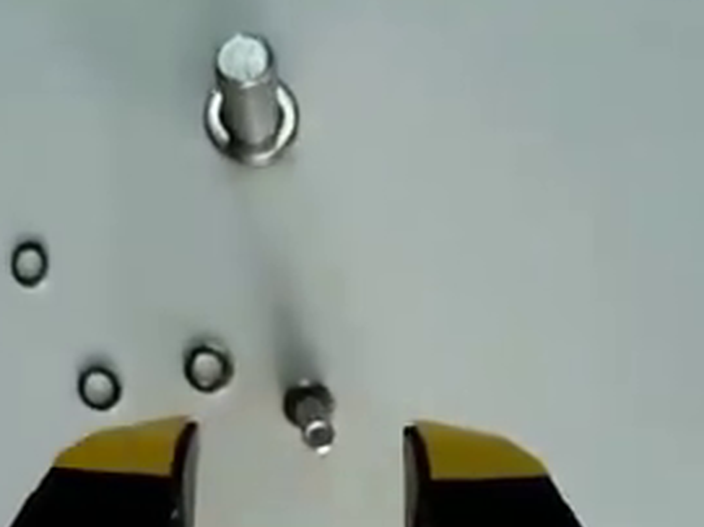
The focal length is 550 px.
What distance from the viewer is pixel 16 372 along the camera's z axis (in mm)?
190

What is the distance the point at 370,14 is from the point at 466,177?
0.08 m

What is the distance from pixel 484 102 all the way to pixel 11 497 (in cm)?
26.2

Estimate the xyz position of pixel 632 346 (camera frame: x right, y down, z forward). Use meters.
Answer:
(0.126, 0.040, 0.224)

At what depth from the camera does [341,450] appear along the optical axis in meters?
0.20

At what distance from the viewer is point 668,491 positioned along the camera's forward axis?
220mm

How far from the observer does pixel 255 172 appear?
211 mm

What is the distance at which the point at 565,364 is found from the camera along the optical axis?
0.22 m

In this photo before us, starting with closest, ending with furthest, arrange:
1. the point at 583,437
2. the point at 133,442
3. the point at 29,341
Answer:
the point at 133,442 → the point at 29,341 → the point at 583,437

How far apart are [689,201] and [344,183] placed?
0.17 metres

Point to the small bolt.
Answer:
(310, 411)

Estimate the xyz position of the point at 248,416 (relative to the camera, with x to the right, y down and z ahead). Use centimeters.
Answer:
(-3.8, 5.9, 20.1)

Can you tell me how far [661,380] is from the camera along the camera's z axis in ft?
0.74

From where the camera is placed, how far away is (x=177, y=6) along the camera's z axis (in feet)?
0.70

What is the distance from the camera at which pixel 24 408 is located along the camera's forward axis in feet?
0.62

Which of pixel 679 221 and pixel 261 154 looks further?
pixel 679 221

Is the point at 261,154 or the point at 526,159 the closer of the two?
the point at 261,154

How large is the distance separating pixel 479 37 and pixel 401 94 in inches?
1.94
